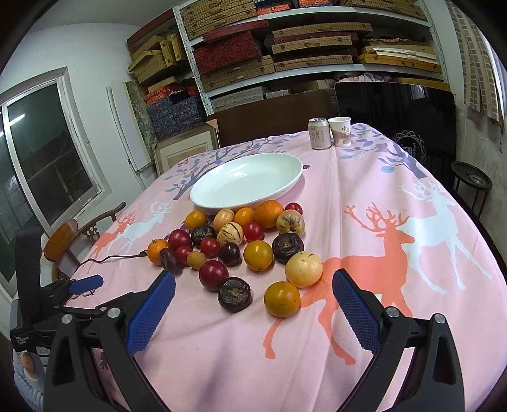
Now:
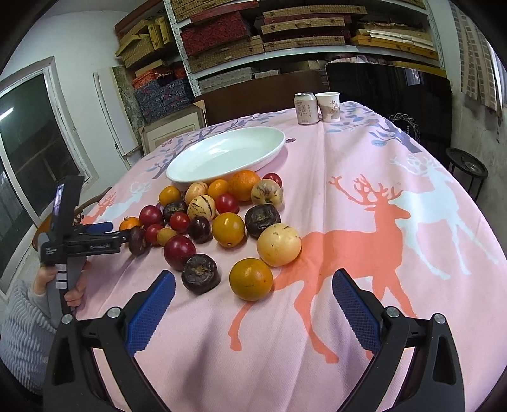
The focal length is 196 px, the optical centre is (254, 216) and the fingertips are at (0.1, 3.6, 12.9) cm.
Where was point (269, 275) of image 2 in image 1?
[298, 296]
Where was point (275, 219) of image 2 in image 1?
[299, 247]
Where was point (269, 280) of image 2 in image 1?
[298, 299]
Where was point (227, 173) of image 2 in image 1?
[253, 202]
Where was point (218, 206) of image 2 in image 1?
[245, 233]
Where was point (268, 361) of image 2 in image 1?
[299, 366]
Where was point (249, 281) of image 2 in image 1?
[283, 301]
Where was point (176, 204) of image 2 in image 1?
[203, 229]
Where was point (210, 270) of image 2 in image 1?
[245, 292]
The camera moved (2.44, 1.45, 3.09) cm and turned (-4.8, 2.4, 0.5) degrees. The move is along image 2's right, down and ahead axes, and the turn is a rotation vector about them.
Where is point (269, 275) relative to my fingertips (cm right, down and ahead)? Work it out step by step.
In image 1: (298, 296)
Lens distortion: too large to triangulate
Depth by eye ≈ 15.7 cm
Right of the camera ≈ 1.2 cm
Down from the camera ≈ 4.9 cm
From the fingertips = (right, down, depth) − fingertips = (1.2, 4.9, 15.7) − (0.1, 3.6, 12.9) = (1.1, 1.3, 2.8) cm
Would the fingertips close on that exact spot? no
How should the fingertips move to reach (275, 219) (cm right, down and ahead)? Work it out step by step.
In image 1: (299, 247)
Lens distortion: too large to triangulate
Depth by eye ≈ 21.3 cm
Right of the camera = (x − centre x) × depth / focal length = (275 − 254) × 21.3 / 196 = 2.3 cm
Down from the camera = (y − centre y) × depth / focal length = (219 − 216) × 21.3 / 196 = 0.3 cm
From the fingertips = (right, down, depth) − fingertips = (2.3, 0.3, 21.3) − (0.1, 3.6, 12.9) = (2.2, -3.3, 8.4) cm
Would the fingertips close on that exact spot? no
